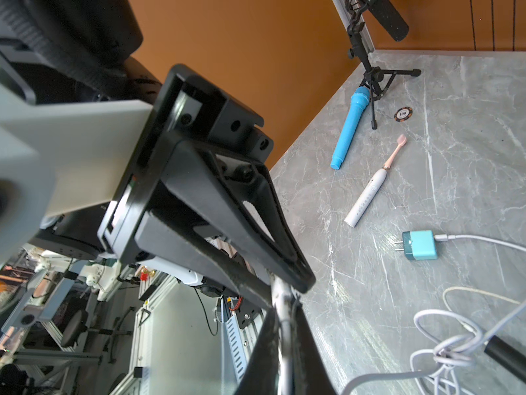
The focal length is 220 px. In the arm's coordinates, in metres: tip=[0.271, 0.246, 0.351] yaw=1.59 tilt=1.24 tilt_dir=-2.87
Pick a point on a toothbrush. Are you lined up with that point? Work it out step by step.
Toothbrush: at (354, 215)
Going straight down, the gripper lands at: (434, 369)
Offset right in the picture ≈ -0.054 m
Offset up in the picture ≈ 0.243 m
Picture right, in the arm's axes = (cos(yaw), sin(yaw)) = (cos(1.59), sin(1.59)) = (-0.019, 1.000)
Picture up, in the arm's axes = (-sin(yaw), cos(yaw)) = (-1.000, -0.019)
Move = offset right · picture right + offset up · picture up = -0.054 · (-0.019, 1.000) + 0.243 · (-1.000, -0.019) = (-0.242, -0.059) m
Goal = tip + move = (0.271, 0.246) + (-0.242, -0.059) = (0.029, 0.187) m
Distance to move = √((-0.242)² + (-0.059)²) = 0.249 m
Lined up (within 0.02 m)? 0.249 ≥ 0.02, so no
